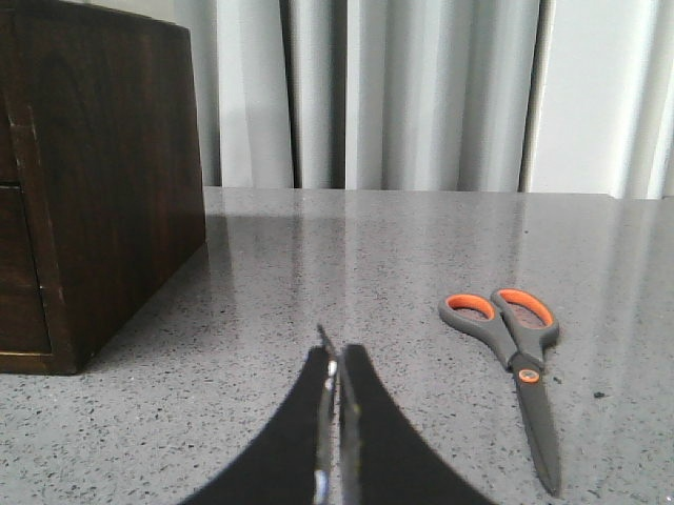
<question>Are the camera and the scissors more than 21 centimeters apart?</question>
<answer>Yes.</answer>
<question>How distant is the spot at pixel column 474, row 396 from the spot at pixel column 37, row 190? Report lengths in centimetres.</question>
<answer>Roughly 25.7 centimeters.</answer>
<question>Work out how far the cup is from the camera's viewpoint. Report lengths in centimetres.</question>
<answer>No cup in this image.</answer>
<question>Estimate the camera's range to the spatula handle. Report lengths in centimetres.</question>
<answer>No spatula handle visible.</answer>
